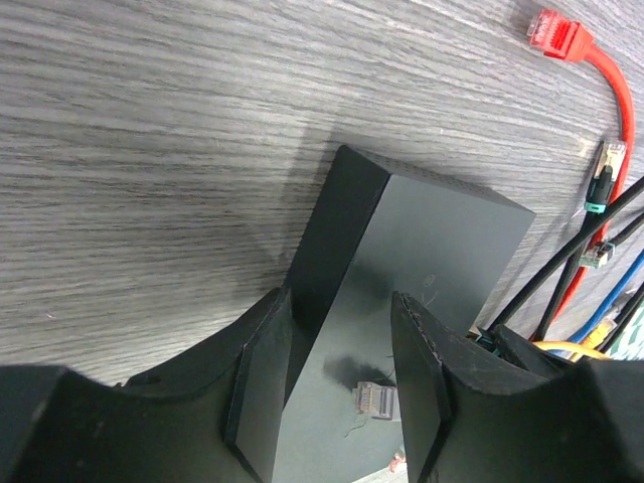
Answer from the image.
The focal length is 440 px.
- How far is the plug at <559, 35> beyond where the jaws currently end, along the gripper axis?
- about 8.4 cm
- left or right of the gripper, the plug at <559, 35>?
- right
